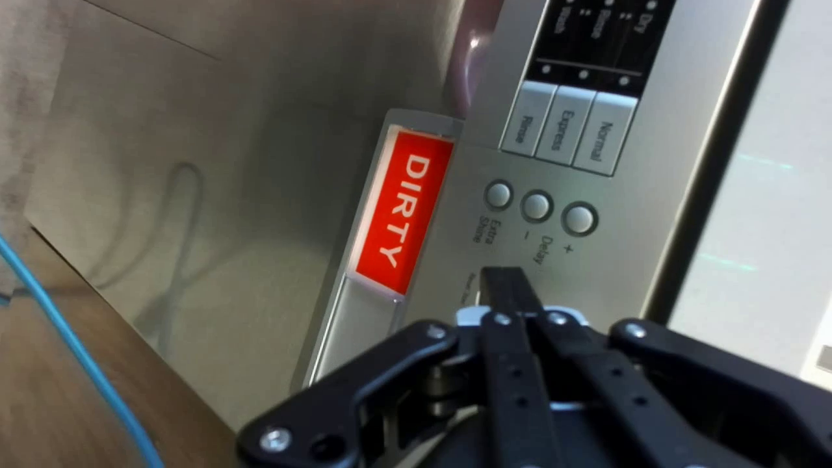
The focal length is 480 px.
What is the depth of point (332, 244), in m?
0.283
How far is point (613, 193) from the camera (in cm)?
17.6
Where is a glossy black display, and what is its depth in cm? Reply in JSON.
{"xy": [598, 39], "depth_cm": 18.5}
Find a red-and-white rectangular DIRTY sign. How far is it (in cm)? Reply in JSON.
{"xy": [404, 212], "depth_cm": 23.9}
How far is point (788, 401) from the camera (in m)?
0.095
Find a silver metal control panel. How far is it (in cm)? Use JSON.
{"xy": [637, 201], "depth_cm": 17.2}
